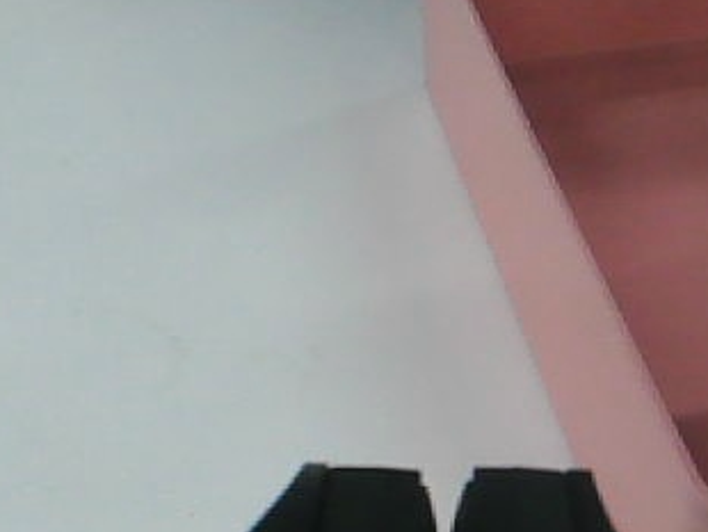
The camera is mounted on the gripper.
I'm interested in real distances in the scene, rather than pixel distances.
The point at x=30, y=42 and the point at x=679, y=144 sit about 12.3 in from each other.
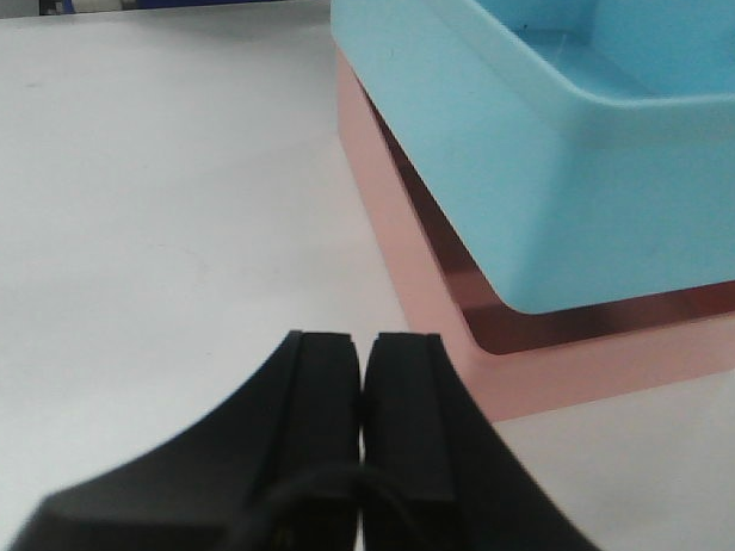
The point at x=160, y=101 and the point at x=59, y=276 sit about 8.1 in from each other.
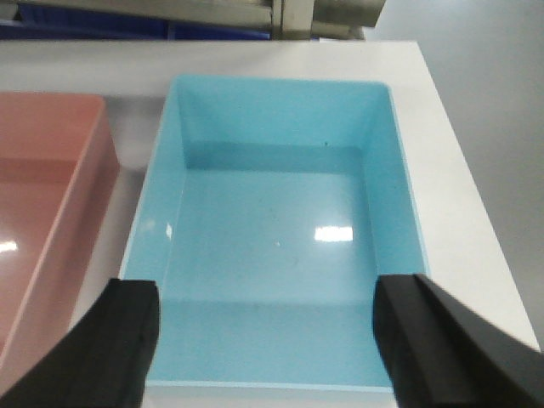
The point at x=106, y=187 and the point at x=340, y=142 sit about 10.9 in from each other.
